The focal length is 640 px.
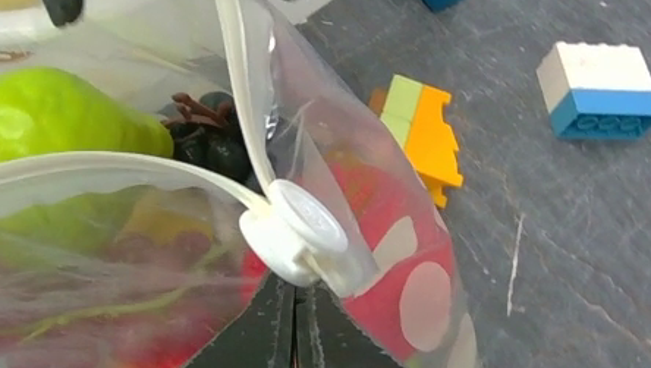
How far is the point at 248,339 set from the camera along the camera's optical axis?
0.277ft

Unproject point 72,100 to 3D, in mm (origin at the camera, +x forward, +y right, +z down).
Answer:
(194, -80, -26)

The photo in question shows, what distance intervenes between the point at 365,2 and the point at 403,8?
27 millimetres

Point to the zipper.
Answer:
(9,170)

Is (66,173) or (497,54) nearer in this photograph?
(66,173)

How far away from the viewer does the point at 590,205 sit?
408 millimetres

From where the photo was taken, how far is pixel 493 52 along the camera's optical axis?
0.443 meters

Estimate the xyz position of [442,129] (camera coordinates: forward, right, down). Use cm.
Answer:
(37.5, 6.8, -3.2)

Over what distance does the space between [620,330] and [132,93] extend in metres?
0.309

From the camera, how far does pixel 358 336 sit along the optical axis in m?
0.088

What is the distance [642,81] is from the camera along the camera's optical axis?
41.9 centimetres

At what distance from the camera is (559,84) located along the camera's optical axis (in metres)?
0.418

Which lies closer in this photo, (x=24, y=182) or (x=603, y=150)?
(x=24, y=182)

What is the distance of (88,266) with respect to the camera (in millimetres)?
156

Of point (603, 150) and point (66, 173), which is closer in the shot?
point (66, 173)

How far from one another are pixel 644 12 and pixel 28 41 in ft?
1.460

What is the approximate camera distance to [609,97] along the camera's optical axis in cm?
41.0

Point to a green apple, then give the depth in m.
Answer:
[38,126], 0.187 m

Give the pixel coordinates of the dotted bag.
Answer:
(112, 295)

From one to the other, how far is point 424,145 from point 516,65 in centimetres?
12.1
